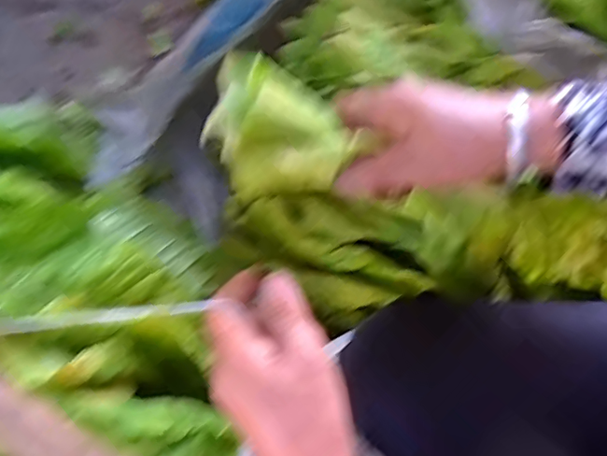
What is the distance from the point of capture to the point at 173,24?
1.04 m

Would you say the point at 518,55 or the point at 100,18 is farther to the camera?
the point at 100,18

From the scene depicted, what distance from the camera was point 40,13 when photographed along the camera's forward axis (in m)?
1.09

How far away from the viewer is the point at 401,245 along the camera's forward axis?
1.984 feet

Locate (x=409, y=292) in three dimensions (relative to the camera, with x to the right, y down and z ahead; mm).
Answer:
(122, 75, 603)

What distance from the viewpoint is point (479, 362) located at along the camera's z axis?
431mm

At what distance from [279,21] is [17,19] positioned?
26.86 inches

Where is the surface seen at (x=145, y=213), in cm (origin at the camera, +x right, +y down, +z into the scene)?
(-24.1, -2.2, 79.4)

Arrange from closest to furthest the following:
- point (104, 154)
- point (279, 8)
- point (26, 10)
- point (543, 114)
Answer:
1. point (543, 114)
2. point (279, 8)
3. point (104, 154)
4. point (26, 10)

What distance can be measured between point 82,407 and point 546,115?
0.43 m

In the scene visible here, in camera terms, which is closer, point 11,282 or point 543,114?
point 543,114

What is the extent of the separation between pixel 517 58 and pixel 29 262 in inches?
22.01

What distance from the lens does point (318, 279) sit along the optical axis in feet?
2.13

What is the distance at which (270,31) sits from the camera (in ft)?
2.41

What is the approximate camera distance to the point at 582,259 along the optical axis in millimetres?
429

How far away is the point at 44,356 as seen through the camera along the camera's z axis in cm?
45.9

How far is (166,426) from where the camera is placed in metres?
0.51

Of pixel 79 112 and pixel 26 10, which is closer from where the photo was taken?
pixel 79 112

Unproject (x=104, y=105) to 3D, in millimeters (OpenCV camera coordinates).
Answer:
(-386, -238, 1010)

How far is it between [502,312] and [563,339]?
0.155 feet

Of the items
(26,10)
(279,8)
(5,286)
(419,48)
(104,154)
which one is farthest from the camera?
(26,10)

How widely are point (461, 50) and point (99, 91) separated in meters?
0.73

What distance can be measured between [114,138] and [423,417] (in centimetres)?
76.5
